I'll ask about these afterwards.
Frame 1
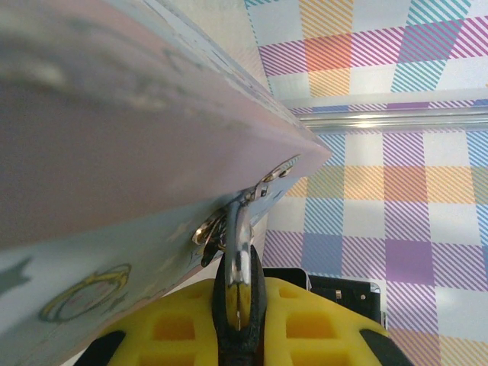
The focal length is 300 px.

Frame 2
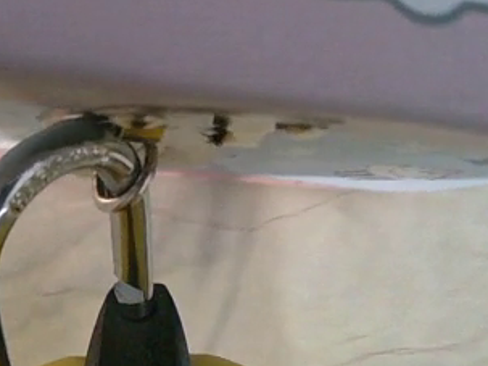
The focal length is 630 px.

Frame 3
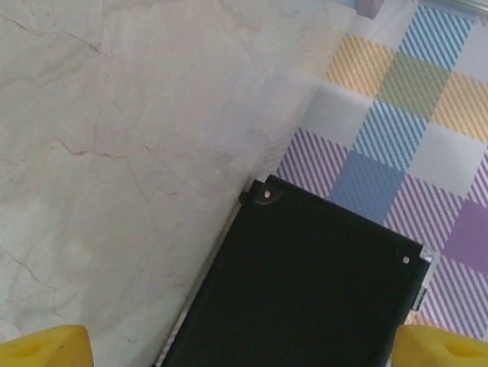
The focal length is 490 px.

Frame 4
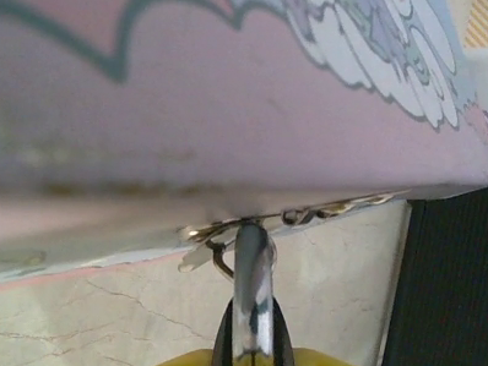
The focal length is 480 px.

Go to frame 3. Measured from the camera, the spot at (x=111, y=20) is 22.0 centimeters away.
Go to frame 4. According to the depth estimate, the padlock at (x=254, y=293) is 7.3 centimeters from the camera.
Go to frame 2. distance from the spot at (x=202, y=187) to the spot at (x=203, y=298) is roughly 2.2 centimeters
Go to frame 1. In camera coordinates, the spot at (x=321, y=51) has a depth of 58.4 centimeters.
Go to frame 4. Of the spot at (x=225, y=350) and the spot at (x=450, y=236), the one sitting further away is the spot at (x=450, y=236).
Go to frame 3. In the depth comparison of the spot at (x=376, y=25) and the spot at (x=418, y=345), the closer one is the spot at (x=418, y=345).
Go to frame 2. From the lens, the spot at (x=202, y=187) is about 12.6 centimeters away.
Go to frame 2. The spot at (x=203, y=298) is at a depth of 12.5 centimeters.
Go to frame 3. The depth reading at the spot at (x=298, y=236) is 52.9 centimeters.
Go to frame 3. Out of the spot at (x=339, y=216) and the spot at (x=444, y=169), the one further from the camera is the spot at (x=444, y=169).
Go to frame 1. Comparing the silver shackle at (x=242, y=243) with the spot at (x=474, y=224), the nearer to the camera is the silver shackle at (x=242, y=243).
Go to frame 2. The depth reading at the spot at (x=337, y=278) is 14.0 centimeters.
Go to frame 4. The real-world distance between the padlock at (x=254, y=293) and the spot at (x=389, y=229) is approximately 40.4 centimeters.
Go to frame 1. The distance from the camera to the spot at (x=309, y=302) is 7.4 centimeters.
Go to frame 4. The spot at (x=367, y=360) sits 45.5 centimeters from the camera.
